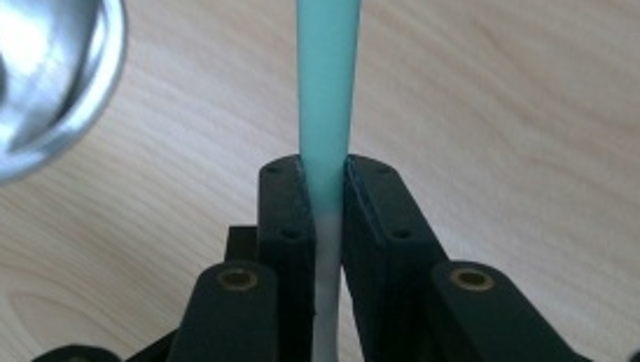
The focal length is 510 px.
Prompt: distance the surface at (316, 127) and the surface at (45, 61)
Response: 20.3cm

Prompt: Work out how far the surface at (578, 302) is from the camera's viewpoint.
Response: 22.2cm

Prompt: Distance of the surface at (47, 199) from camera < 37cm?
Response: Yep

